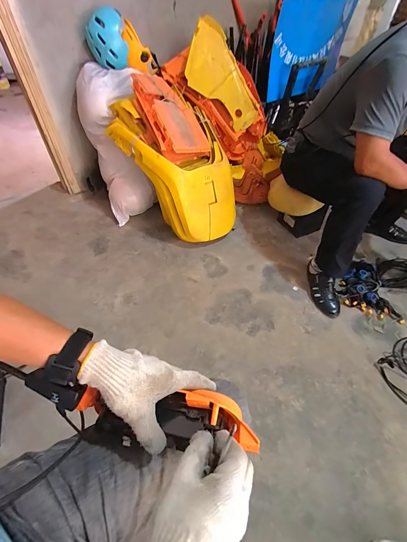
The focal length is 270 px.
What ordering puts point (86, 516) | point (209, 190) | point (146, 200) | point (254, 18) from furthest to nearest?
point (254, 18) → point (146, 200) → point (209, 190) → point (86, 516)

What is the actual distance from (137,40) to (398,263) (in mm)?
1702

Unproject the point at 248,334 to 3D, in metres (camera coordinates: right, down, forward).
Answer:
(0.168, 0.240, 1.027)

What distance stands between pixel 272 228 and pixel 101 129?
3.279 ft

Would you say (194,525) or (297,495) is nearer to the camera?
(194,525)

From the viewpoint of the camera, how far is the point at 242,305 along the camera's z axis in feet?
3.68

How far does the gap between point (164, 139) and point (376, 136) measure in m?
0.79

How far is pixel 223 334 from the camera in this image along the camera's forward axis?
103.0 centimetres

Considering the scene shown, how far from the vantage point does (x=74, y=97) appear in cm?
150.7

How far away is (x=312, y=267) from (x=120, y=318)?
81.9 centimetres

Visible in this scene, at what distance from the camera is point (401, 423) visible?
0.82 meters

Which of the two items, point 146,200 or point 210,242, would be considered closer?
point 210,242

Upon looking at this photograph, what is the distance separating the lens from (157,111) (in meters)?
1.18

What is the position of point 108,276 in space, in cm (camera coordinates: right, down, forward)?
(-41.9, 2.5, 120.3)

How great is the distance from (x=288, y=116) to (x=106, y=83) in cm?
133.3

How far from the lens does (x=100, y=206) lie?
5.234 ft

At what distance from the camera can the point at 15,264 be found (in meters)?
1.25

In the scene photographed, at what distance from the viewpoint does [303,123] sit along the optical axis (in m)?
1.08

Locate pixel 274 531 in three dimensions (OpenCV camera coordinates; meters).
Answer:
(0.177, 0.652, 0.680)

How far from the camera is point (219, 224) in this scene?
1.32 metres

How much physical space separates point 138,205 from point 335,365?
1.20 meters

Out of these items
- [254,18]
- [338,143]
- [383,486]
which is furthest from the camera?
[254,18]
